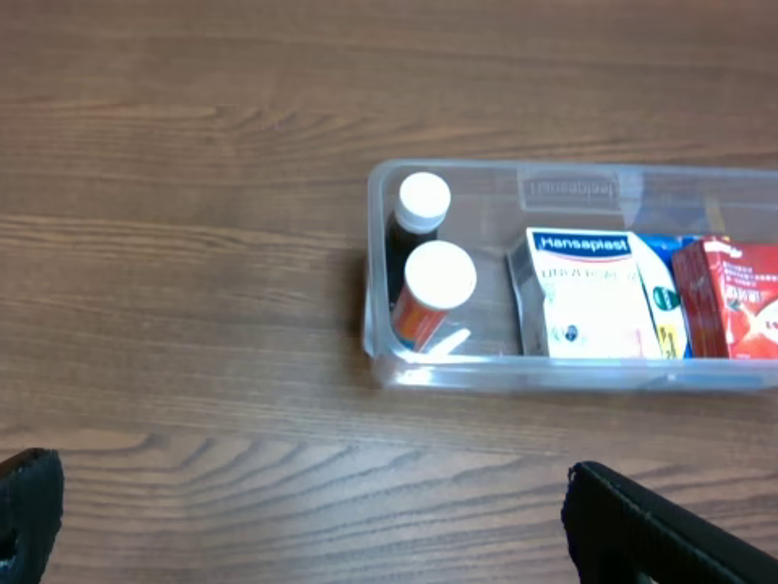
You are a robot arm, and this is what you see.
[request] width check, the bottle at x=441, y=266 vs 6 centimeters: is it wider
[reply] no
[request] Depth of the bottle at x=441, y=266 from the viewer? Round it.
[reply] I'd estimate 25 centimeters.
